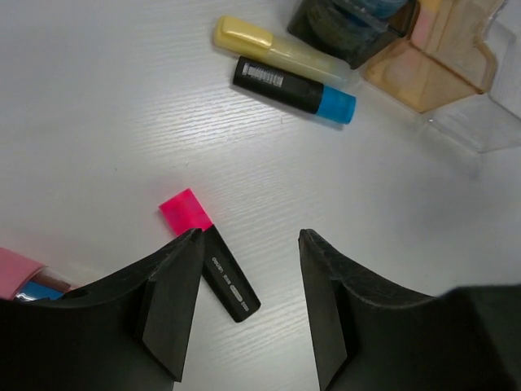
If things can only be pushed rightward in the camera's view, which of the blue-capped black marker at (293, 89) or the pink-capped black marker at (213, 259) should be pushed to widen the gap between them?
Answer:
The blue-capped black marker.
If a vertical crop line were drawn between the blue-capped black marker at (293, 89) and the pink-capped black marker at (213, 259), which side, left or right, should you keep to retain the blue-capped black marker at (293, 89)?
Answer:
Right.
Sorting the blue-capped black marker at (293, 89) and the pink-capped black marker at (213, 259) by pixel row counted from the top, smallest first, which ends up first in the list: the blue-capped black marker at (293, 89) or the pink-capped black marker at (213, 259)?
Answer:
The blue-capped black marker.
